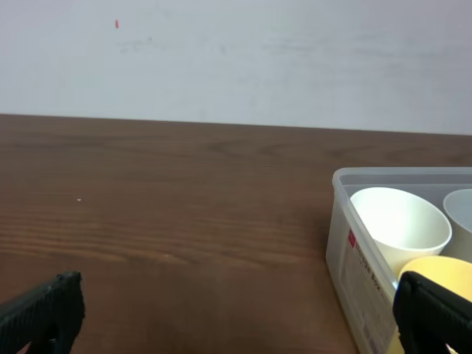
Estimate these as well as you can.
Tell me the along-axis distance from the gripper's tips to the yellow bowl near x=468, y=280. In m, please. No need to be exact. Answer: Approx. 0.09m
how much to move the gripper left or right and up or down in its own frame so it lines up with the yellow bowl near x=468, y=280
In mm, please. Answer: Right by 152mm / down by 85mm
